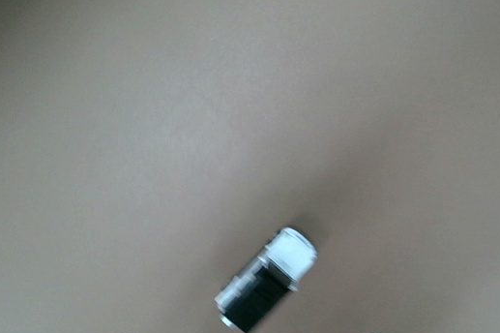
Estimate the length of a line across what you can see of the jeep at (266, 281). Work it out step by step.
Actual size ≈ 13.2 cm
Edge pixels: (225, 323), (308, 240)
Size in pixels = √((308 - 225)² + (323 - 240)²) = 117 px
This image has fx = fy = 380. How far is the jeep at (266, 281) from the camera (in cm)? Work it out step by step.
Distance from the camera = focal length × actual size / size in pixels = 380 × 13.2 / 117 = 42.9 cm
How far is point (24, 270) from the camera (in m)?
0.421
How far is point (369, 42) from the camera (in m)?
0.433
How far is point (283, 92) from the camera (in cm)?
42.9
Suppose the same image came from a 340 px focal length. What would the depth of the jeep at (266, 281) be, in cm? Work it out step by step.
Distance from the camera = focal length × actual size / size in pixels = 340 × 13.2 / 117 = 38.4 cm
